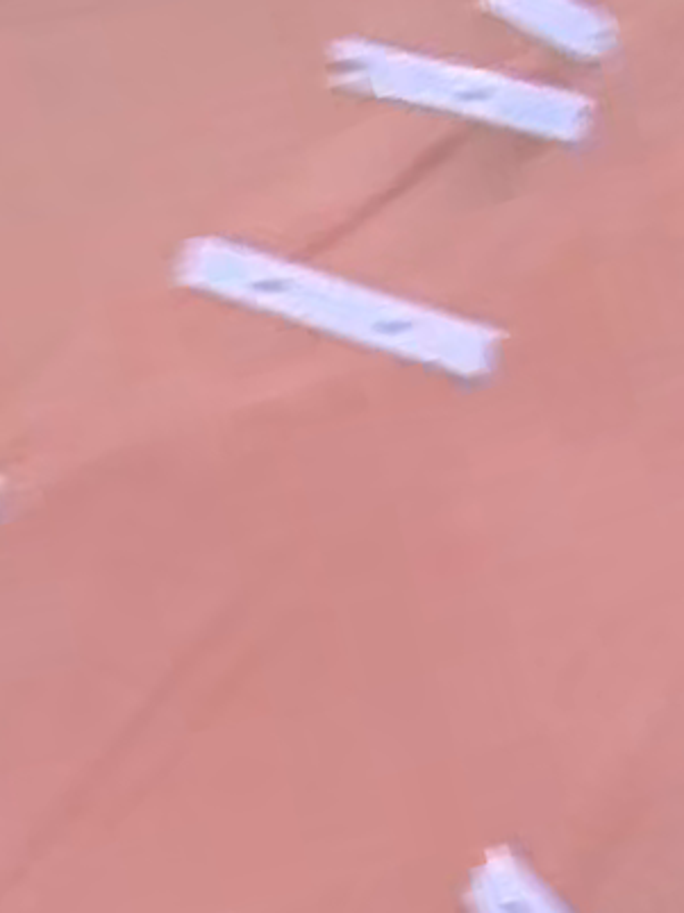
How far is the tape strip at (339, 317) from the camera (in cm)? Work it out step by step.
Edges: (181, 254), (496, 359)
True size ≈ 8.5 cm
Size in pixels = √((496 - 181)² + (359 - 254)²) = 332 px
Focal length ≈ 1630 px
Distance = focal length × true size / size in pixels = 1630 × 8.5 / 332 = 41.7 cm
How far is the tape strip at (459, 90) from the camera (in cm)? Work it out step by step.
Edges: (327, 58), (591, 124)
True size ≈ 7.2 cm
Size in pixels = √((591 - 327)² + (124 - 58)²) = 272 px
Distance = focal length × true size / size in pixels = 1630 × 7.2 / 272 = 43.1 cm
